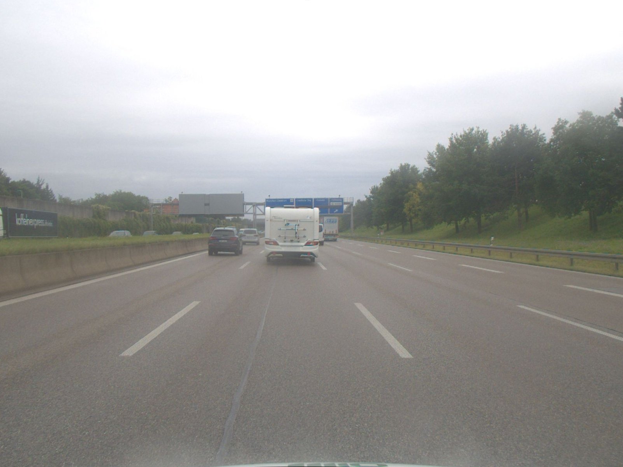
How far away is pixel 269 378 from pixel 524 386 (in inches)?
104

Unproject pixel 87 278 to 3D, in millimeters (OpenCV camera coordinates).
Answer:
(-6910, 1338, 19312)

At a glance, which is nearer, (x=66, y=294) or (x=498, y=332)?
(x=498, y=332)

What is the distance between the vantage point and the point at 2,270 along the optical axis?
557 inches

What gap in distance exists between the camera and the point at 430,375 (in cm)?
688

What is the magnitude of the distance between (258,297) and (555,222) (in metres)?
55.2

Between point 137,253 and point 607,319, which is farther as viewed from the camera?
point 137,253

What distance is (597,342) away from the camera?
9.12 m

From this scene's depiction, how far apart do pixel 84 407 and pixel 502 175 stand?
7362cm

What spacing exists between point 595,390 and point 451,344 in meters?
2.63

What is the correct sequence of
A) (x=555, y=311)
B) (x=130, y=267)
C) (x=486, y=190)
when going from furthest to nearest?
(x=486, y=190) > (x=130, y=267) > (x=555, y=311)

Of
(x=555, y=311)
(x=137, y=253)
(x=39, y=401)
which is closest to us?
(x=39, y=401)

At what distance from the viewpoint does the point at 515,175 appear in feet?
225

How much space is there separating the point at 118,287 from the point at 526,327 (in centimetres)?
1062

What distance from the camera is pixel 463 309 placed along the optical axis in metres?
12.6

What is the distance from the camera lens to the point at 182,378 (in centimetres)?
659

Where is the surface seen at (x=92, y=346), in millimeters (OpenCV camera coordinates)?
(-2891, 1419, 8287)

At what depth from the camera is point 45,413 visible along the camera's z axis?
525 cm

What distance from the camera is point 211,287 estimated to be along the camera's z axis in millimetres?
16957

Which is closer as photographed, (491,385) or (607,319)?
(491,385)

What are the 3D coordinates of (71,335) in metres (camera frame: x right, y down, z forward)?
(-3.52, 1.42, 9.20)

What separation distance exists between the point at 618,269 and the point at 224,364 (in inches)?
875

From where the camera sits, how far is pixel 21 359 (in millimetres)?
7311
